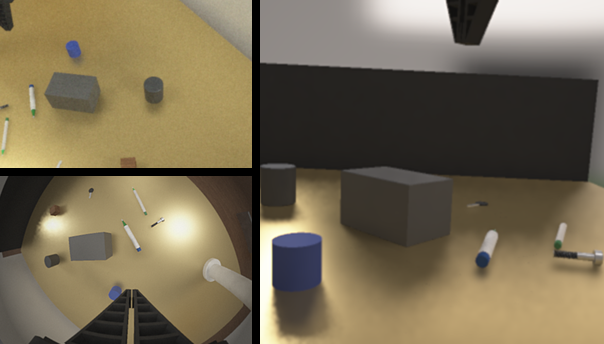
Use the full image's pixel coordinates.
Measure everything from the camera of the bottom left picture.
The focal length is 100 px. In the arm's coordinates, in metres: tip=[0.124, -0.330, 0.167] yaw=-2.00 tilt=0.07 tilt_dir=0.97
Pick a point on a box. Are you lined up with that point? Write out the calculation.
Box: pixel (91, 246)
Going straight down, the gripper lands at: (136, 260)
Offset right in the image ≈ -0.119 m
Offset up in the image ≈ 0.048 m
Image right, in the arm's axes = (cos(yaw), sin(yaw)) = (cos(-2.00), sin(-2.00)) = (-0.416, -0.909)
Image up, in the arm's axes = (-sin(yaw), cos(yaw)) = (0.909, -0.416)
Move = offset right * image right + offset up * image up = -0.119 * (-0.416, -0.909) + 0.048 * (0.909, -0.416) = (0.093, 0.088) m
Goal = tip + move = (0.124, -0.330) + (0.093, 0.088) = (0.217, -0.242) m
Length of the move = sqrt(0.093^2 + 0.088^2) = 0.128 m
Lined up (within 0.02 m)? 0.128 >= 0.02, so no
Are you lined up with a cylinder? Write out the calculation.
Cylinder: pixel (115, 292)
Going straight down, the gripper lands at: (136, 260)
Offset right in the image ≈ -0.066 m
Offset up in the image ≈ -0.104 m
Image right, in the arm's axes = (cos(yaw), sin(yaw)) = (cos(-2.00), sin(-2.00)) = (-0.416, -0.909)
Image up, in the arm's axes = (-sin(yaw), cos(yaw)) = (0.909, -0.416)
Move = offset right * image right + offset up * image up = -0.066 * (-0.416, -0.909) + (-0.104) * (0.909, -0.416) = (-0.067, 0.103) m
Goal = tip + move = (0.124, -0.330) + (-0.067, 0.103) = (0.057, -0.227) m
Length of the move = sqrt((-0.067)^2 + 0.103^2) = 0.123 m
Lined up (within 0.02 m)? 0.123 >= 0.02, so no
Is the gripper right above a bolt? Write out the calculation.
Bolt: pixel (158, 222)
Going straight down, the gripper lands at: (136, 260)
Offset right in the image ≈ 0.064 m
Offset up in the image ≈ 0.119 m
Image right, in the arm's axes = (cos(yaw), sin(yaw)) = (cos(-2.00), sin(-2.00)) = (-0.416, -0.909)
Image up, in the arm's axes = (-sin(yaw), cos(yaw)) = (0.909, -0.416)
Move = offset right * image right + offset up * image up = 0.064 * (-0.416, -0.909) + 0.119 * (0.909, -0.416) = (0.082, -0.108) m
Goal = tip + move = (0.124, -0.330) + (0.082, -0.108) = (0.206, -0.438) m
Length of the move = sqrt(0.082^2 + (-0.108)^2) = 0.136 m
Lined up (within 0.02 m)? 0.136 >= 0.02, so no
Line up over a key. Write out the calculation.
Key: pixel (90, 192)
Going straight down, the gripper lands at: (136, 260)
Offset right in the image ≈ -0.164 m
Offset up in the image ≈ 0.245 m
Image right, in the arm's axes = (cos(yaw), sin(yaw)) = (cos(-2.00), sin(-2.00)) = (-0.416, -0.909)
Image up, in the arm's axes = (-sin(yaw), cos(yaw)) = (0.909, -0.416)
Move = offset right * image right + offset up * image up = -0.164 * (-0.416, -0.909) + 0.245 * (0.909, -0.416) = (0.291, 0.047) m
Goal = tip + move = (0.124, -0.330) + (0.291, 0.047) = (0.415, -0.283) m
Length of the move = sqrt(0.291^2 + 0.047^2) = 0.295 m
Lined up already (within 0.02 m)? 0.295 >= 0.02, so no
